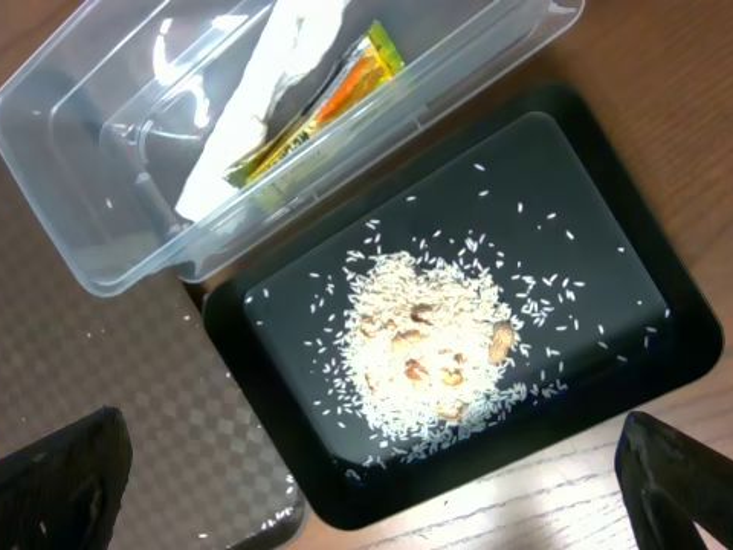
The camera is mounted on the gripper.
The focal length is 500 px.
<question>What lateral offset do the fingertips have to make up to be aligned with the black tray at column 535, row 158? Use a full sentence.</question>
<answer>Relative to the jaws, the side-to-side position of the black tray is 10.3 cm to the right.</answer>
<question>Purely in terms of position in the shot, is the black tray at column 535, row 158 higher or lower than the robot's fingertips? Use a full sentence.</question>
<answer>In the shot, the black tray at column 535, row 158 appears higher than the robot's fingertips.</answer>
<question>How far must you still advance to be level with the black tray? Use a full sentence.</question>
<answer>The approach-axis offset between the TCP and the black tray is 23.7 cm.</answer>
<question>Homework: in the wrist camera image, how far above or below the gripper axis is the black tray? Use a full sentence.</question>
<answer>Seen from the wrist camera, the black tray sits off the gripper axis vertically, at 0.9 cm up.</answer>
